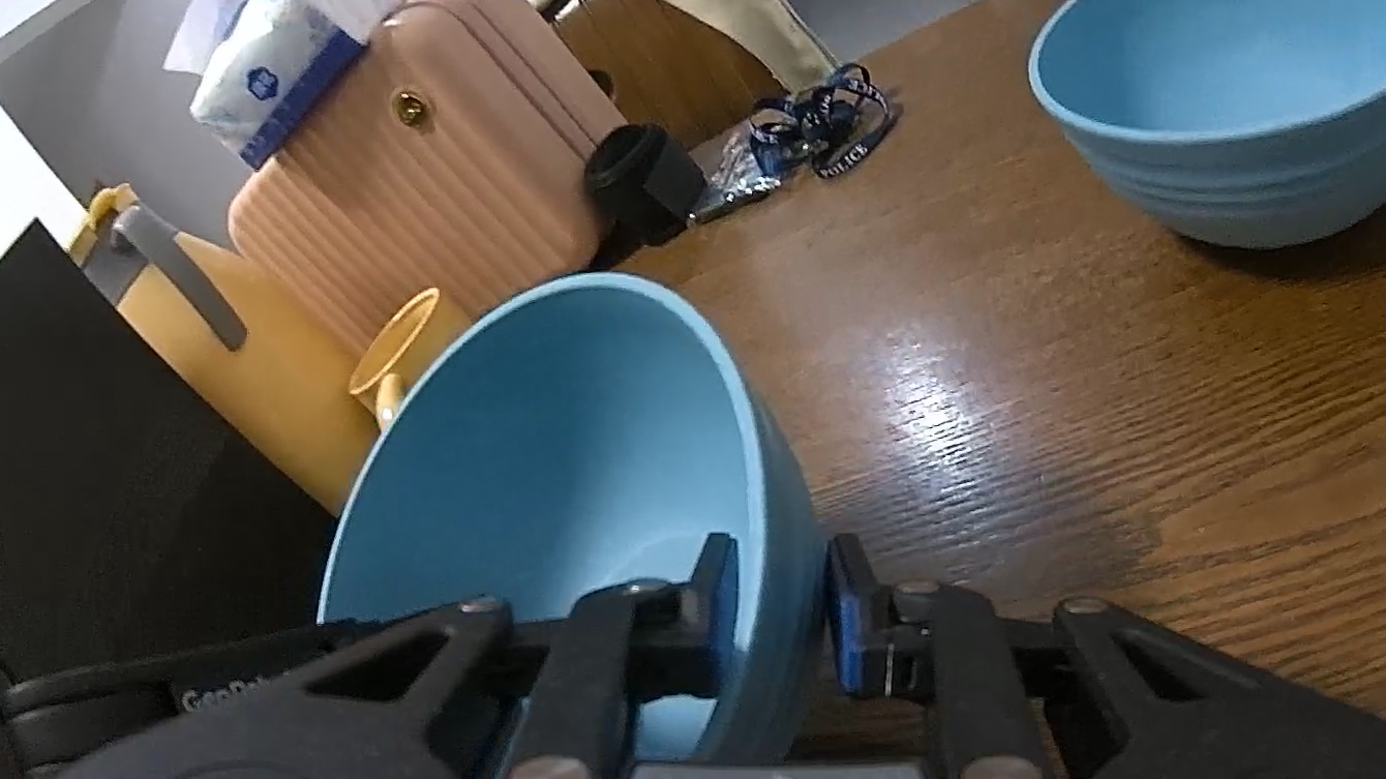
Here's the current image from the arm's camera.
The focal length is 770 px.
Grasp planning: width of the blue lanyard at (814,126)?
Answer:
roughly 3.6 inches
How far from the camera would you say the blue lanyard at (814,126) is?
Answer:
roughly 17.8 inches
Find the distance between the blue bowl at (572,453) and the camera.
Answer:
roughly 8.0 inches
